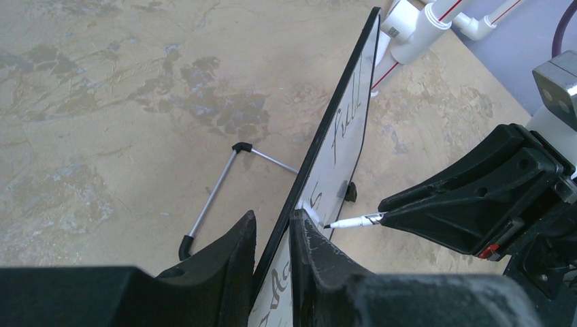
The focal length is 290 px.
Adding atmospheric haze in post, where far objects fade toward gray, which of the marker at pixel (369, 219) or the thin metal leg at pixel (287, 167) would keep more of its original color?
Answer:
the marker
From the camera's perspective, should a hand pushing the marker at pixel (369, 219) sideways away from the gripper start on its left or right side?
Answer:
left
